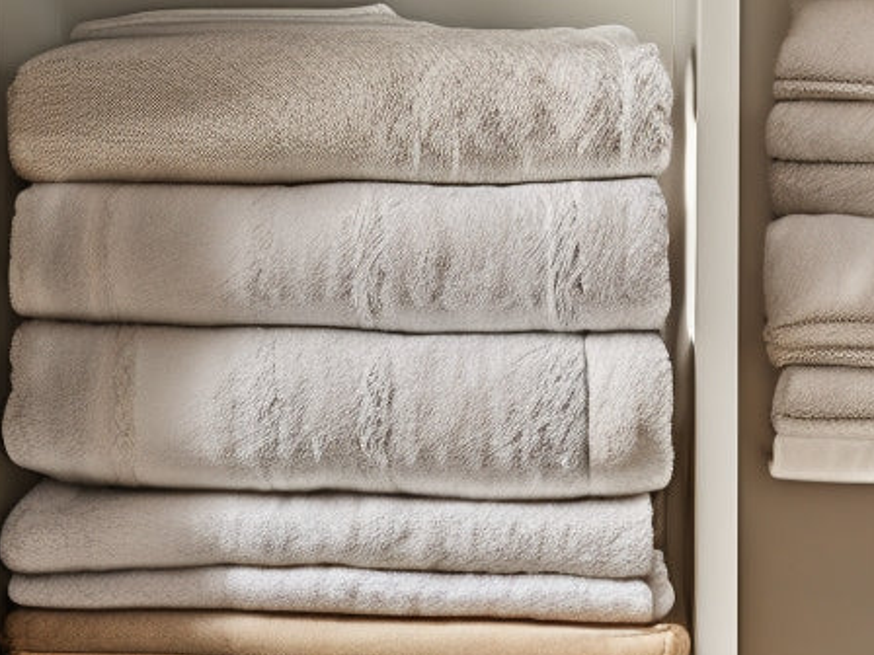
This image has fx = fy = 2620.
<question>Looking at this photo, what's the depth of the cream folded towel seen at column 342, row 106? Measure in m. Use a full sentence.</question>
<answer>The range from the camera to the cream folded towel seen at column 342, row 106 is 1.55m.</answer>
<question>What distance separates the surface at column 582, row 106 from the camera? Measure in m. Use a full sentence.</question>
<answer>From the viewpoint of this photo, the surface at column 582, row 106 is 1.55m away.</answer>
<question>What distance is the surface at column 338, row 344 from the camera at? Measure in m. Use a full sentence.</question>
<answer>The z-distance from the camera to the surface at column 338, row 344 is 1.55m.</answer>
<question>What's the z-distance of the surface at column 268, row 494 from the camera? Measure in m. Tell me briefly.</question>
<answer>The depth of the surface at column 268, row 494 is 1.56m.</answer>
